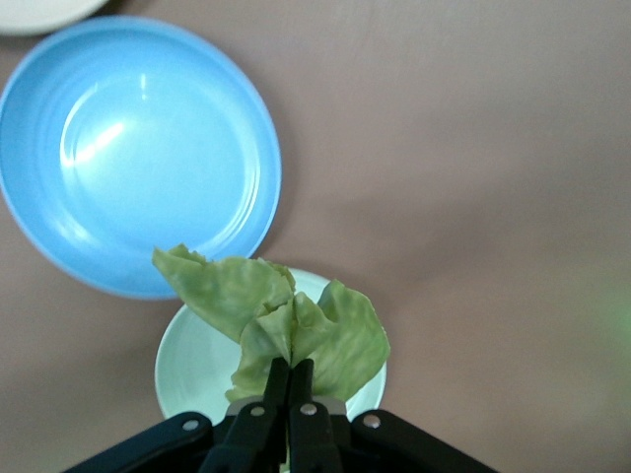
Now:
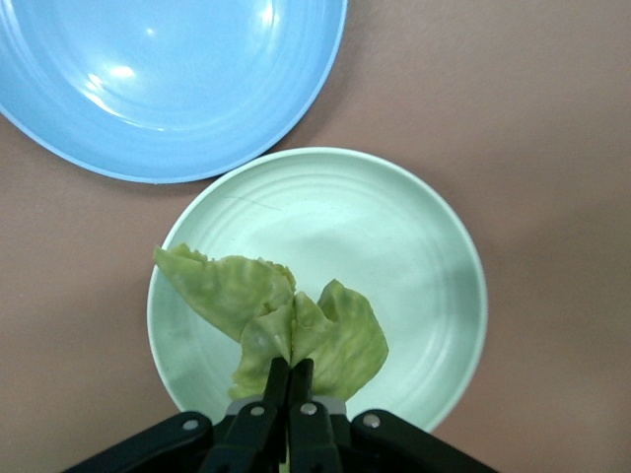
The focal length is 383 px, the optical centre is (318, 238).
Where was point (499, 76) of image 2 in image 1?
[385, 223]
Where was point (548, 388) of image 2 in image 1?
[429, 423]
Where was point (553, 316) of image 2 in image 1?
[431, 376]
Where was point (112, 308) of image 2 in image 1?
[122, 383]
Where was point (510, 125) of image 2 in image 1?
[394, 254]
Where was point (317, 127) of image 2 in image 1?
hidden
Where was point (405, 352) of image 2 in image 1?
hidden
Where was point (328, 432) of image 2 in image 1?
on the gripper
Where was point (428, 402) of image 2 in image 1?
hidden
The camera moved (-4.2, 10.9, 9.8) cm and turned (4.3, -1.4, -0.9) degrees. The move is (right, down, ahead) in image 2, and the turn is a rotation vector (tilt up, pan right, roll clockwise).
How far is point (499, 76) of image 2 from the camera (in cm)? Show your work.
Match in image 1: (385, 223)
Lens distortion: small
Without the rotation = (385, 223) rotated by (-4.3, 1.4, 0.9) degrees = (395, 253)
Parallax in y = 253 - 76 = 177 px
Pixels from centre = 253 - 238 = 15 px
Depth = (focal length * move down - pixels from centre * move ahead) / parallax = (383 * 10.9 - 15 * 9.8) / 177 = (4174.7 - 147) / 177 = 4027.7 / 177 = 22.8 cm
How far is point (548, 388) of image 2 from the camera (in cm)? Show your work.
Match in image 1: (429, 423)
Lens distortion: small
Without the rotation = (429, 423) rotated by (-4.3, 1.4, 0.9) degrees = (441, 463)
Parallax in x = 441 - 548 = -107 px
Pixels from centre = 441 - 318 = 123 px
Depth = (focal length * move right - pixels from centre * move ahead) / parallax = (383 * (-4.2) - 123 * 9.8) / (-107) = (-1608.6 - 1205.4) / (-107) = -2814 / (-107) = 26.3 cm
